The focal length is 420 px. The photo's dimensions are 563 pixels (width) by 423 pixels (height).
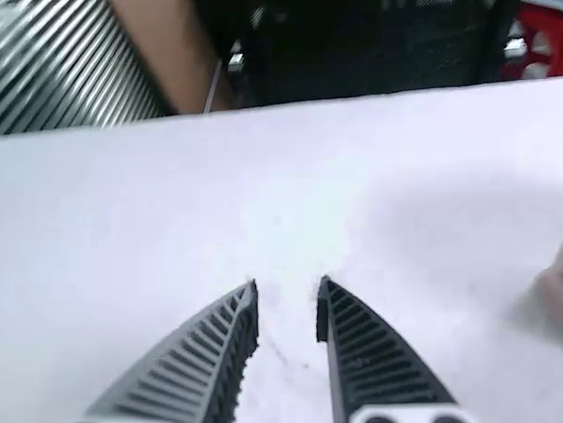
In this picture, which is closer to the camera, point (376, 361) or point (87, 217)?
point (376, 361)

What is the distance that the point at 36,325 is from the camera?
29.4 centimetres

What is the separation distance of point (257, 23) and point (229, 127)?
0.886 ft

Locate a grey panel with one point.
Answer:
(52,60)

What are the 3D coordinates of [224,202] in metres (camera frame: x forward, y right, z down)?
(0.342, -0.047, -0.008)

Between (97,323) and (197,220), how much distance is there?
0.102 meters

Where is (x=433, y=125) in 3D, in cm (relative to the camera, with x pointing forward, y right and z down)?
(37.8, 13.6, -7.8)

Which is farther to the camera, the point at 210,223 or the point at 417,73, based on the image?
the point at 417,73

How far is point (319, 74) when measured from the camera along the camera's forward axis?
627 mm

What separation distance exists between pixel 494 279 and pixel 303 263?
0.127 meters

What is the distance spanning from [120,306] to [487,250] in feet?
0.852

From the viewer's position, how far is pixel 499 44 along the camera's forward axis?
587 millimetres

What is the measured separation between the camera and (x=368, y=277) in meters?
0.285

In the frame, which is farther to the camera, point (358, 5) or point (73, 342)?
point (358, 5)

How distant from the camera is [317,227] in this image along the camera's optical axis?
316 millimetres

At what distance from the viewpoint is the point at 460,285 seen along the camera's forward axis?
27.8 centimetres

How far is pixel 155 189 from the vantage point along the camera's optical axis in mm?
360

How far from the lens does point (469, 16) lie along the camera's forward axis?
1.840 ft
